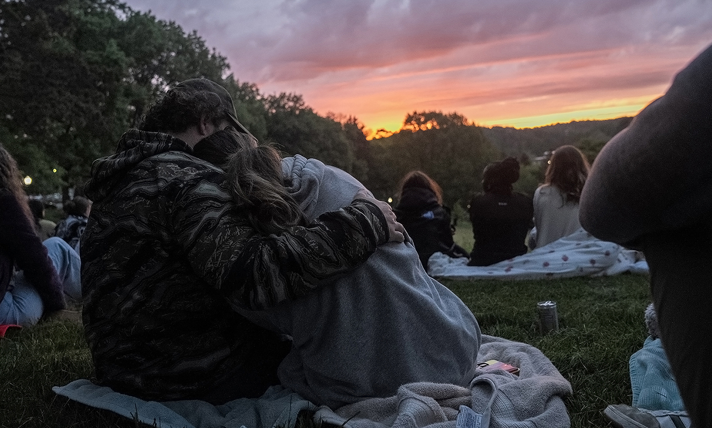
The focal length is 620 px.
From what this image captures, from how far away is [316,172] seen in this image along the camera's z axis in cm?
247

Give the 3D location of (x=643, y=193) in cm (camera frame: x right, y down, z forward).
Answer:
(56, -4, 121)

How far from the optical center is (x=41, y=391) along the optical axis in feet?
9.60

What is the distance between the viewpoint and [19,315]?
4574 mm

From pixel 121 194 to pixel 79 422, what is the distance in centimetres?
92

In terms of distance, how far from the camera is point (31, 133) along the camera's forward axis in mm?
20896

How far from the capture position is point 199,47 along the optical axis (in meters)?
30.7

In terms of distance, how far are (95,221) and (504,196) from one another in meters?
5.87

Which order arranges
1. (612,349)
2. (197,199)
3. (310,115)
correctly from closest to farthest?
(197,199) < (612,349) < (310,115)

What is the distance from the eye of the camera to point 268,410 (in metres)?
2.33

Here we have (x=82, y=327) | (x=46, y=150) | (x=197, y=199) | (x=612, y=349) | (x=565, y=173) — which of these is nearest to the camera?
(x=197, y=199)

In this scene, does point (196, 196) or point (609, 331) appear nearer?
point (196, 196)

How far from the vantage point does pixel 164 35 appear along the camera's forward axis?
1094 inches

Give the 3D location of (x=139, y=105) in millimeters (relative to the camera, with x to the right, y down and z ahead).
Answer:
(-9358, -4679, 26759)

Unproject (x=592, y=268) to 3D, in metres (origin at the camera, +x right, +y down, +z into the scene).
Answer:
(2.58, 0.60, 6.82)

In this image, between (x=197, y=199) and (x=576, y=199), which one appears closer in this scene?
(x=197, y=199)

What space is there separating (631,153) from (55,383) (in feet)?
9.45

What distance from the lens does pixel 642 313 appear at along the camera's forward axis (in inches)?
163

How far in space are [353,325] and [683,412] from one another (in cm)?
118

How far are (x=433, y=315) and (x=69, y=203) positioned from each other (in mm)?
6401

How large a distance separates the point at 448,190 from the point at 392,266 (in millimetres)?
57301

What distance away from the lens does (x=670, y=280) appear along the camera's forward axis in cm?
131

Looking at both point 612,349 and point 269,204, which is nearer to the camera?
point 269,204
